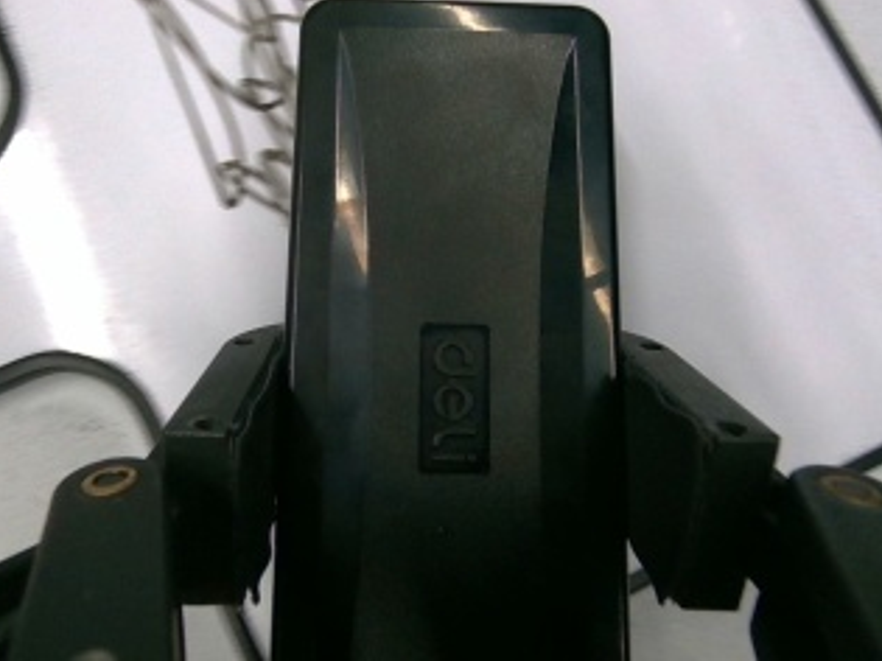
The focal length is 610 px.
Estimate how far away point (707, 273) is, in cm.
12.1
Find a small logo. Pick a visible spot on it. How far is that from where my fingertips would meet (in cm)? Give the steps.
Where the fingertips would meet: at (425, 360), depth ~ 11.2 cm
Small logo: at (455, 345), depth ~ 7.7 cm
Forward = object depth - fingertip depth = 7.7 - 11.2 = -3.5 cm
Right of the fingertips ~ 0.1 cm
Down from the fingertips ~ -0.4 cm
Straight-line distance = sqrt(forward**2 + right**2 + down**2) = sqrt((-3.5)**2 + 0.1**2 + (-0.4)**2) = 3.5 cm
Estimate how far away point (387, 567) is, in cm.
7.4
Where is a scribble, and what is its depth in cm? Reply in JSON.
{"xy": [247, 96], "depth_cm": 12.1}
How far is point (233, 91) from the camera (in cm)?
12.1
